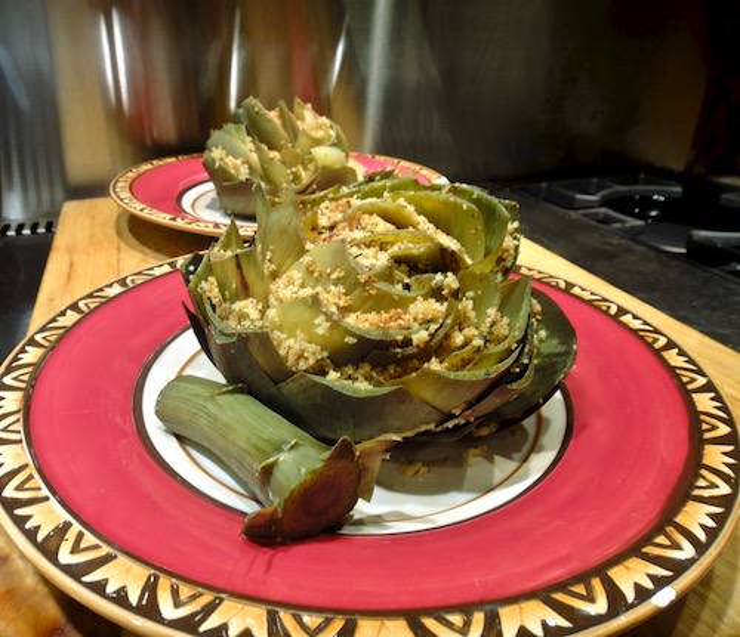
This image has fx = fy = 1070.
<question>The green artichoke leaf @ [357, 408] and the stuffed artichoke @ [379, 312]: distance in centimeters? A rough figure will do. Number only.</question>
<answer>4</answer>
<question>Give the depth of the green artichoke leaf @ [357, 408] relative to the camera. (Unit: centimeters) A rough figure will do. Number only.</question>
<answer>37</answer>
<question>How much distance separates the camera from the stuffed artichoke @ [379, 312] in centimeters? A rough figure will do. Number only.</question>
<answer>39</answer>
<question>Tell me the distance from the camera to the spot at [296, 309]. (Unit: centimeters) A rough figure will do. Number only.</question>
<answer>38</answer>
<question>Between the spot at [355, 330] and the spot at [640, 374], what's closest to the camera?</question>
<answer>spot at [355, 330]</answer>
